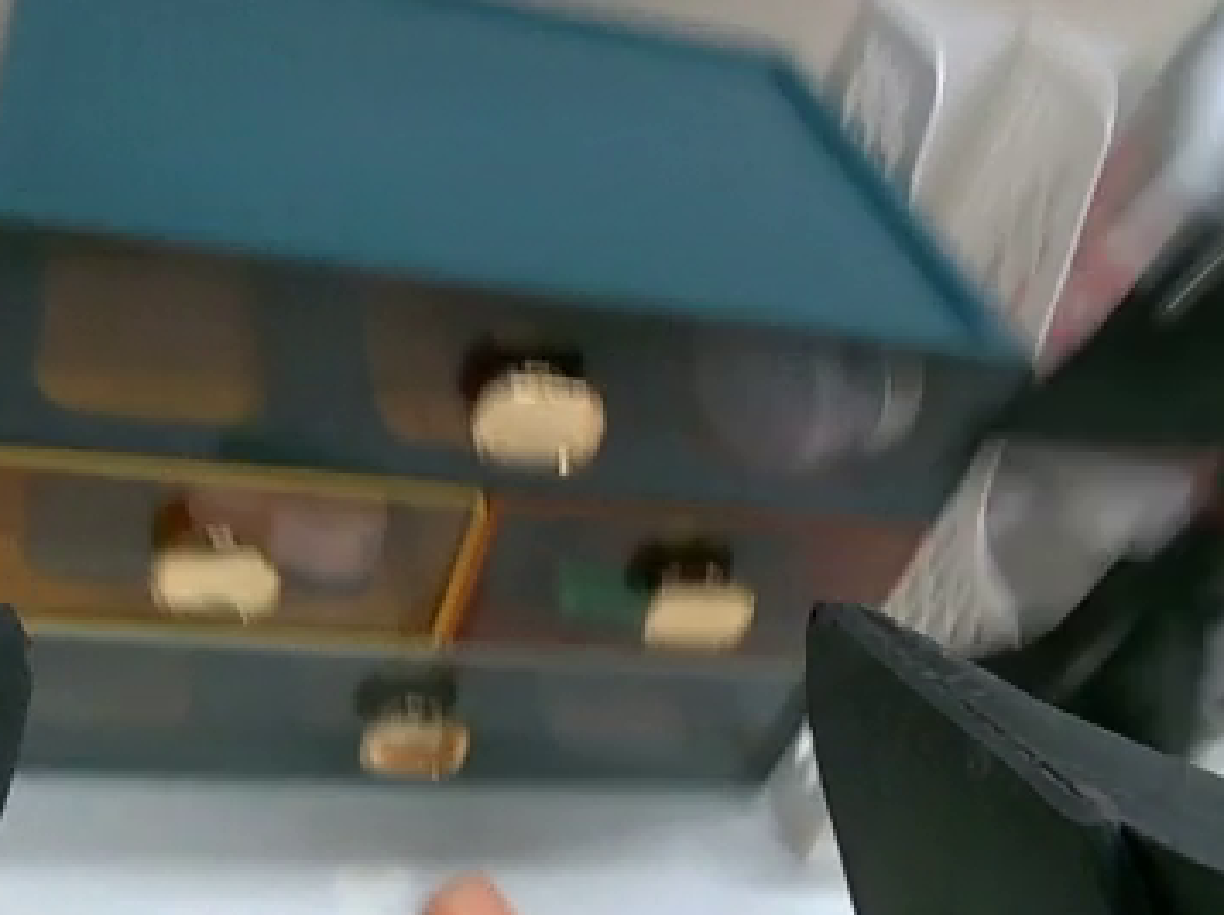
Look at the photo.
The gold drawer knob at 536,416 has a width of 4.0 cm.
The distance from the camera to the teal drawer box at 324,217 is 37.9 cm.
